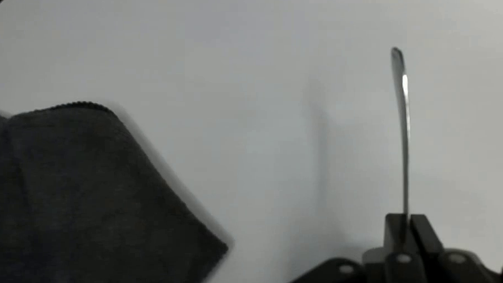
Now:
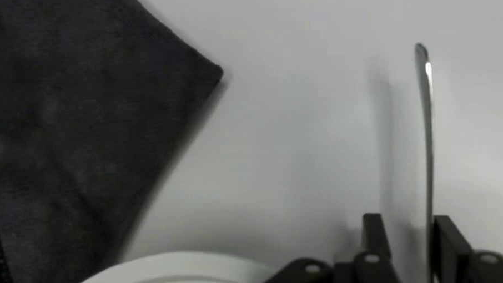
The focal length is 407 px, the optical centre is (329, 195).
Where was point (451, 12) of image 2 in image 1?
[439, 217]
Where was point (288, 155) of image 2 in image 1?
out of view
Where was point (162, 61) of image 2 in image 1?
[174, 243]
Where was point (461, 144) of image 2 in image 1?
out of view
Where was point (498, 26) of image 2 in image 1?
[479, 237]
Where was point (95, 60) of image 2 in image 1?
[110, 239]
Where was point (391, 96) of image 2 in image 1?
out of view
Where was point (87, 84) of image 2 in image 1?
[100, 263]
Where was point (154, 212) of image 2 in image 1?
out of view
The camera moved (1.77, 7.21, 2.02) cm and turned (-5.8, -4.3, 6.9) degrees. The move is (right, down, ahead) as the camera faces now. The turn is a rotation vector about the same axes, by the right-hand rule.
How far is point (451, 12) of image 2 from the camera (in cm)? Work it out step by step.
In image 1: (439, 217)
Lens distortion: small
With the camera's turn undone = (439, 217) rotated by (5.8, 4.3, -6.9) degrees = (472, 160)
Shift in y = 160 - 12 = 148 px
Pixels from centre = 160 - 195 = -35 px
Depth = (focal length * move down - pixels from centre * move ahead) / shift = (407 * 7.21 - (-35) * 2.02) / 148 = (2934.47 - (-70.7)) / 148 = 3005.17 / 148 = 20.3 cm
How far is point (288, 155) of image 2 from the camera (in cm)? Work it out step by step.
In image 1: out of view, so can't triangulate
Depth by eye ~ 20.6 cm
